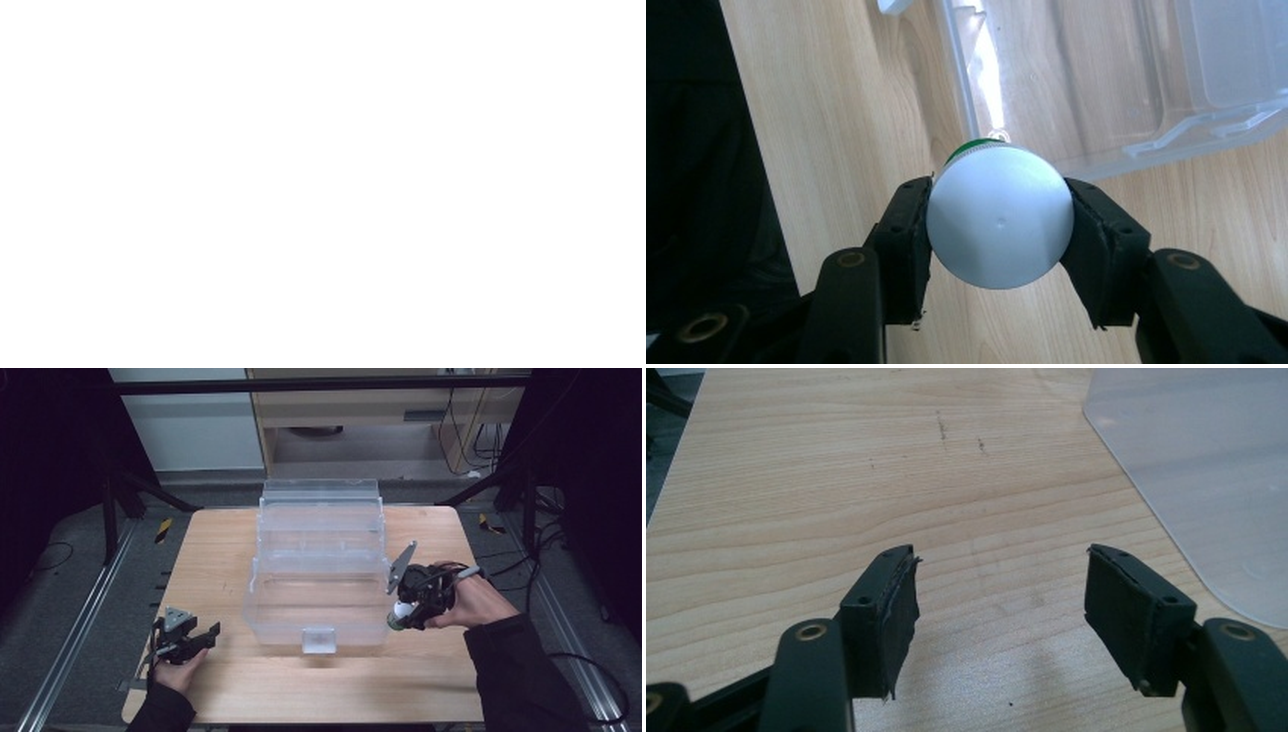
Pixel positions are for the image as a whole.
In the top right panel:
What's the z-distance of the white-capped bottle seen at x=998, y=223 from the camera?
8.4 centimeters.
the depth at the spot at pixel x=1262, y=233?
Maybe 30.1 centimeters.
which one is more distant the spot at pixel x=949, y=179 or the spot at pixel x=872, y=155
The spot at pixel x=872, y=155 is further.
The spot at pixel x=1031, y=59 — depth?
It's roughly 27.1 centimeters from the lens.
Compare the depth of the spot at pixel x=784, y=276 and the spot at pixel x=1001, y=305; which is closer to the camera?
Looks like the spot at pixel x=1001, y=305.
